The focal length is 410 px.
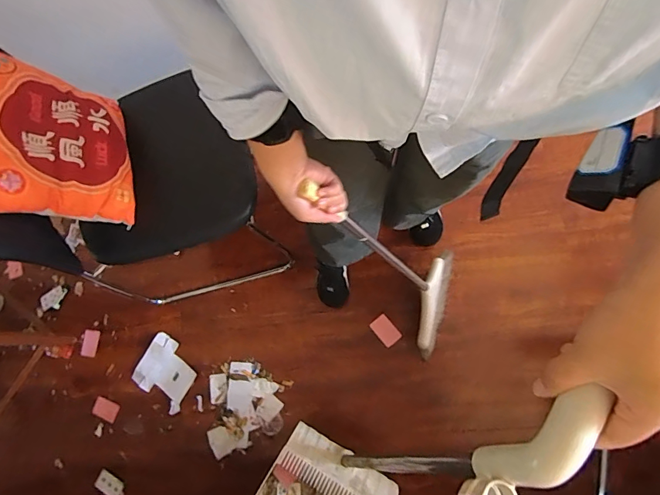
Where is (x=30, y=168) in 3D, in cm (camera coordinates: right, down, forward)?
(-54.2, -14.4, 70.1)

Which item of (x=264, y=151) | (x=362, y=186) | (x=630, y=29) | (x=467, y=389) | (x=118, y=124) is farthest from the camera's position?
(x=467, y=389)

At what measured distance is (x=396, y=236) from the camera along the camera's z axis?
1.214 meters

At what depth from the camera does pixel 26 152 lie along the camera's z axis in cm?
70.2

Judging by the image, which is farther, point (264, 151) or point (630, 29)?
point (264, 151)

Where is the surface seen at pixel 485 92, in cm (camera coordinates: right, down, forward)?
(8.7, -8.7, 23.5)

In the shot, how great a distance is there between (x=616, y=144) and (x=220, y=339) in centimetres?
112.3

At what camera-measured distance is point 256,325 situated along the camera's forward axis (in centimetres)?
122.4

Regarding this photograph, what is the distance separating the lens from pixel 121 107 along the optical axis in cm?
92.6

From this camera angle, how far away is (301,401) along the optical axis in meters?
1.162

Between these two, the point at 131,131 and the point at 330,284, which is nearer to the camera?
the point at 131,131

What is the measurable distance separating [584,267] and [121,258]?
1.149 m

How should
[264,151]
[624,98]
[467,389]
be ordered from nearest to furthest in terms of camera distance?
[624,98] → [264,151] → [467,389]

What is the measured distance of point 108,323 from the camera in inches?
49.92

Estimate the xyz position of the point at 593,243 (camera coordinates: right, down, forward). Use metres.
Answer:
(0.691, -0.010, 1.121)

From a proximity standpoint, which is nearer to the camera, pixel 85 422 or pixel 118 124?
pixel 118 124

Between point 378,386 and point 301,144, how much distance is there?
2.807 feet

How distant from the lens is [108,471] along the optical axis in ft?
3.874

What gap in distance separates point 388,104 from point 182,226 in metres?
0.729

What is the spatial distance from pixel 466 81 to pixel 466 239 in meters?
1.019

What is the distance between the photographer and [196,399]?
119.0 cm

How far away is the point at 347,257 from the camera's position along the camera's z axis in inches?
42.69

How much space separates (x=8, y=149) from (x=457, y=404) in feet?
3.833
